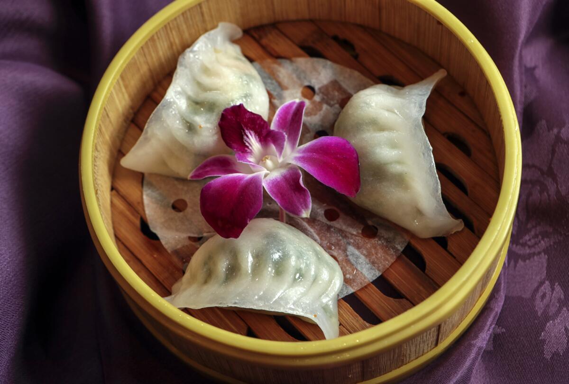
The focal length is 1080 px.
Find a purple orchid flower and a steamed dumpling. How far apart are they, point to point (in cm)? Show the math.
Purple orchid flower: at (270, 168), depth: about 40.3 cm
Steamed dumpling: at (263, 275), depth: about 39.2 cm
Difference across the image: about 3.9 cm
Depth difference = 40.3 - 39.2 = 1.1 cm
Distance = sqrt(difference across the image^2 + depth difference^2) = sqrt(3.9^2 + 1.1^2) = 4.1 cm
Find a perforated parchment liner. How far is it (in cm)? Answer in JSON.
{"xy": [329, 207], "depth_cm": 41.5}
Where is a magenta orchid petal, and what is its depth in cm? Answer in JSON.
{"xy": [330, 163], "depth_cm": 39.6}
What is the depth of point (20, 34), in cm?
49.9
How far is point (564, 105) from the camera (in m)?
0.478
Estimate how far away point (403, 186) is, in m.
0.402
